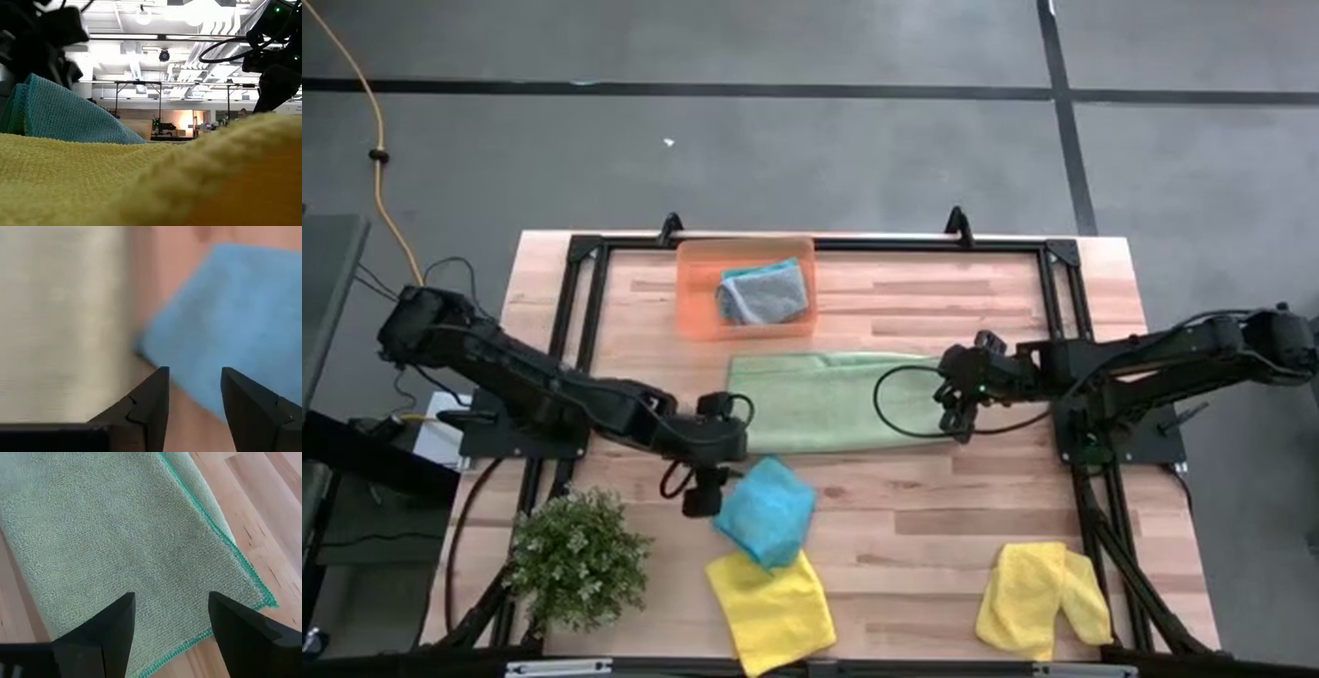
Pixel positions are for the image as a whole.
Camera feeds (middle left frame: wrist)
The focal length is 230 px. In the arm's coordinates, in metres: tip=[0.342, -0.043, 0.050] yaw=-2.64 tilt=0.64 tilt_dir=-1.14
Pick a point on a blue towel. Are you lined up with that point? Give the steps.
Blue towel: pixel (269, 322)
Going straight down, the gripper lands at: (188, 388)
Offset right in the picture ≈ 0.060 m
Offset up in the picture ≈ 0.047 m
Picture right, in the arm's axes = (cos(yaw), sin(yaw)) = (cos(-2.64), sin(-2.64)) = (-0.877, -0.481)
Picture up, in the arm's axes = (-sin(yaw), cos(yaw)) = (0.481, -0.877)
Move = offset right × picture right + offset up × picture up = 0.060 × (-0.877, -0.481) + 0.047 × (0.481, -0.877) = (-0.030, -0.070) m
New position = tip + move = (0.342, -0.043) + (-0.030, -0.070) = (0.312, -0.113) m
Distance to move = √((-0.030)² + (-0.070)²) = 0.076 m
Lined up (within 0.02 m)? 0.076 ≥ 0.02, so no
